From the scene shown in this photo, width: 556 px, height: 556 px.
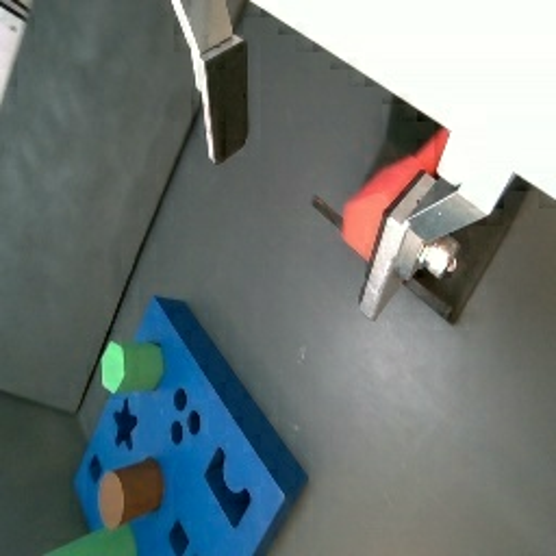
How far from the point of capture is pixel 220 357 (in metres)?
0.399

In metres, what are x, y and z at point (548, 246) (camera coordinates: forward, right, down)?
(0.255, 0.210, -0.019)

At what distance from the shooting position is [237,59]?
13.5 centimetres

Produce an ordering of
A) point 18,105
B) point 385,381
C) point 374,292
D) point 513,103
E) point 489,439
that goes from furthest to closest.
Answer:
1. point 18,105
2. point 385,381
3. point 489,439
4. point 374,292
5. point 513,103

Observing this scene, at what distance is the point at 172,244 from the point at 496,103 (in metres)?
0.444

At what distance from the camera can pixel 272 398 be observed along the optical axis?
0.364m

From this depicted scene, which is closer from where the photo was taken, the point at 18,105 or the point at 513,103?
the point at 513,103

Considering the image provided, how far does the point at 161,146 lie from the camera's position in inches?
18.27

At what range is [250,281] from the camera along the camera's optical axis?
0.394m

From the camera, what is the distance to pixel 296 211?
0.372m

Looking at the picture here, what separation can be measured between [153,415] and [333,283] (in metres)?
0.231

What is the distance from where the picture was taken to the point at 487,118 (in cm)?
6.4

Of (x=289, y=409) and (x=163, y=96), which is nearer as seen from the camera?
(x=289, y=409)

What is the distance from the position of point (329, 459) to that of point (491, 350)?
15.9 cm

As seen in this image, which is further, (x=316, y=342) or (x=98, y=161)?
(x=98, y=161)

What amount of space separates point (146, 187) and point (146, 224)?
0.040 metres

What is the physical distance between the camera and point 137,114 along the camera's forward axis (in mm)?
448

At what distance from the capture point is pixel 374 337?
1.035ft

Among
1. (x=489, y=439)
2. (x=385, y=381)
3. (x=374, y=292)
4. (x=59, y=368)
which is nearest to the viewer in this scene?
(x=374, y=292)

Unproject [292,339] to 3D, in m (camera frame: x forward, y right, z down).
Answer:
(0.359, 0.022, 0.047)

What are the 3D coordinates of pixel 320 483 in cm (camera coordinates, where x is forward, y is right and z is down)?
(32.8, 4.7, 14.8)

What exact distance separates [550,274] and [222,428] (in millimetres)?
292

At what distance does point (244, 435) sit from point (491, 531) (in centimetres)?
20.6
